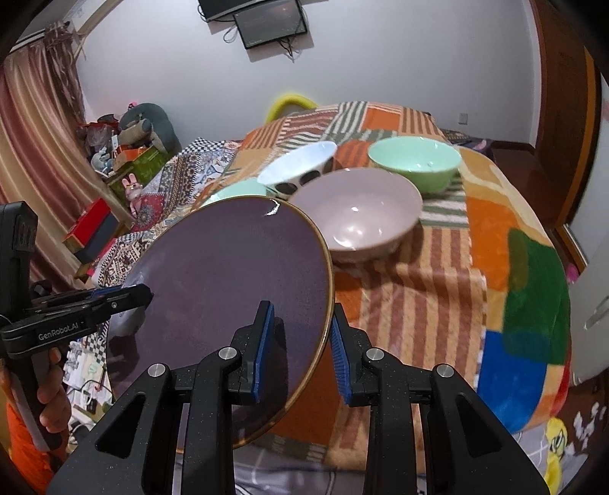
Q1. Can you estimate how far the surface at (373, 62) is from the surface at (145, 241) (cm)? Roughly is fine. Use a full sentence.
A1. The distance separating the surface at (145, 241) and the surface at (373, 62) is roughly 158 centimeters.

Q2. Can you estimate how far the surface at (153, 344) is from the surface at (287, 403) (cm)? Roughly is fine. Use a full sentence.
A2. The distance separating the surface at (287, 403) and the surface at (153, 344) is roughly 12 centimeters.

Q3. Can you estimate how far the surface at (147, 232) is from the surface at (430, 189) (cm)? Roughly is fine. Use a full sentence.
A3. The distance separating the surface at (430, 189) and the surface at (147, 232) is roughly 82 centimeters.

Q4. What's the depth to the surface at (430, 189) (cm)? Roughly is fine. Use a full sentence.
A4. The distance from the camera to the surface at (430, 189) is 27 centimeters.

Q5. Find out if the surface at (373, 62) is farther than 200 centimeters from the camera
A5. Nope

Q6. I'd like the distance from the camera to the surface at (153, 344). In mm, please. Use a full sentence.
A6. From where the picture was taken, the surface at (153, 344) is about 144 millimeters away.

